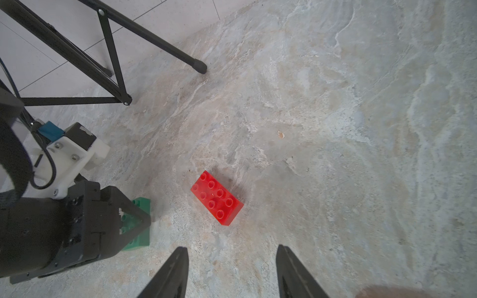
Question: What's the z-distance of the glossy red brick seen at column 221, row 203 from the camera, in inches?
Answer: 7.8 inches.

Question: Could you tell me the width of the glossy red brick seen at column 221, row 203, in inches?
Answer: 1.2 inches.

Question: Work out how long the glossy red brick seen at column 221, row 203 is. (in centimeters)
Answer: 6.5 centimeters.

